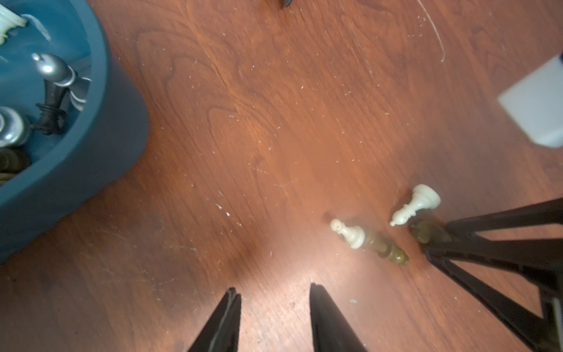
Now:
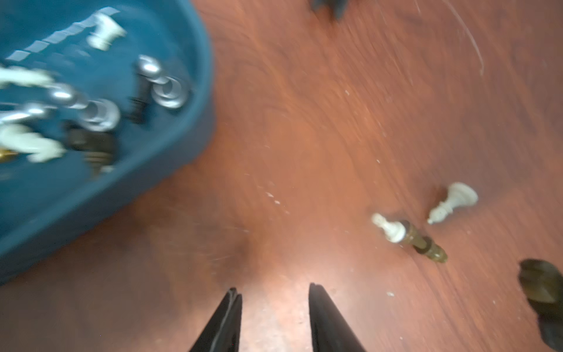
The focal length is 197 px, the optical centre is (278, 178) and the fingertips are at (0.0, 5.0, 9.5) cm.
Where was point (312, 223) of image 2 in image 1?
[268, 233]
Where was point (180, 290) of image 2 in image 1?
[120, 321]
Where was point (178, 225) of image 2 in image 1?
[112, 249]
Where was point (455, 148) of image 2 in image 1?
[418, 145]
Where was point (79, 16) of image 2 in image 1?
out of view
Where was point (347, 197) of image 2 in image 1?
[305, 203]
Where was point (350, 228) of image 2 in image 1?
[309, 235]
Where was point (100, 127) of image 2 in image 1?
[1, 141]
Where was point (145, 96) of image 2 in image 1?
[56, 102]
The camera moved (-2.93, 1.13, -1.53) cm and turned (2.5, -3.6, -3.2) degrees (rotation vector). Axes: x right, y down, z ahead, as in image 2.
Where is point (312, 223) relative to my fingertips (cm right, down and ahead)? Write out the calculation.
Same point in image 1: (268, 233)
Lens distortion: small
Without the rotation = (268, 233) rotated by (-2.5, 3.6, 3.2) degrees = (277, 242)
Parallax in x = 277 - 312 = -35 px
Pixels from centre = 277 - 278 = -1 px
Depth = (focal length * move right - pixels from centre * move ahead) / parallax = (197 * (-2.93) - (-1) * (-1.53)) / (-35) = (-577.21 - 1.53) / (-35) = -578.74 / (-35) = 16.5 cm
Right of the camera: about 2.9 cm
Down from the camera: about 3.5 cm
Offset = (right, down, depth) - fingertips = (2.9, 3.5, 16.5) - (0.0, 5.0, 9.5) = (2.9, -1.5, 7.0) cm
Between the fingers? no
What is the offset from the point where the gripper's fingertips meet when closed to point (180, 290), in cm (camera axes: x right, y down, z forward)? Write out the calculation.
Same point in image 1: (120, 321)
Lens distortion: small
Without the rotation = (120, 321) rotated by (-2.5, 3.6, 3.2) degrees = (127, 318)
Parallax in x = 127 - 180 = -53 px
Pixels from centre = 127 - 278 = -151 px
Depth = (focal length * move right - pixels from centre * move ahead) / parallax = (197 * (-2.93) - (-151) * (-1.53)) / (-53) = (-577.21 - 231.03) / (-53) = -808.24 / (-53) = 15.2 cm
Right of the camera: about -7.5 cm
Down from the camera: about 8.1 cm
Offset = (right, down, depth) - fingertips = (-7.5, 8.1, 15.2) - (0.0, 5.0, 9.5) = (-7.5, 3.1, 5.7) cm
Between the fingers? no
